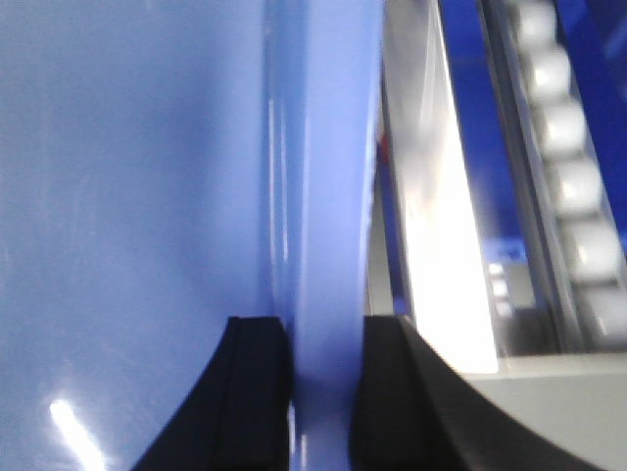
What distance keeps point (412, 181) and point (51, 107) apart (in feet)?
0.546

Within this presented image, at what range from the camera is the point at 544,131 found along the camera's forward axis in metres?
0.268

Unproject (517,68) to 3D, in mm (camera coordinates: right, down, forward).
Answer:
(111, -82, 265)

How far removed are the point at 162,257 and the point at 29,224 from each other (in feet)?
0.174

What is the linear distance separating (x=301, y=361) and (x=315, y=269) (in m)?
0.019

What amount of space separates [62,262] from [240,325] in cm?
10.7

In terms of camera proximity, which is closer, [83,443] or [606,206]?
[83,443]

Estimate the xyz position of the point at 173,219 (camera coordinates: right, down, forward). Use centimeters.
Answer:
(-5.1, 0.0, 17.8)

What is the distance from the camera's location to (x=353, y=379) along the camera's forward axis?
0.302 ft

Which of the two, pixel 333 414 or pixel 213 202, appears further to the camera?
pixel 213 202

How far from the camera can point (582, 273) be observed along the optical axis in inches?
9.81

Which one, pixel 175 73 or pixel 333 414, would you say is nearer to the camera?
pixel 333 414

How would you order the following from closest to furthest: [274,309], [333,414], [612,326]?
[333,414] < [274,309] < [612,326]

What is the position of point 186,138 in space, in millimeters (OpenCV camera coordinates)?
(-49, -32, 190)

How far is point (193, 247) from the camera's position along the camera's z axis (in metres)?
0.176

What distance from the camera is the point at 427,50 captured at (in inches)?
10.93

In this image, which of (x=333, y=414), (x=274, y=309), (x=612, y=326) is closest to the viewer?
(x=333, y=414)

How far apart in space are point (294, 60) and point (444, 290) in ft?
0.545

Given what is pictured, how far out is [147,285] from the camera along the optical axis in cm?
17.6

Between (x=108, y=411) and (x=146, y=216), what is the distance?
0.229 feet

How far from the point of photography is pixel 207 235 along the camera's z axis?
178mm

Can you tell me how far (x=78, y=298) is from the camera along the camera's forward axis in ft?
0.585

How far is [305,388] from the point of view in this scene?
0.311 feet
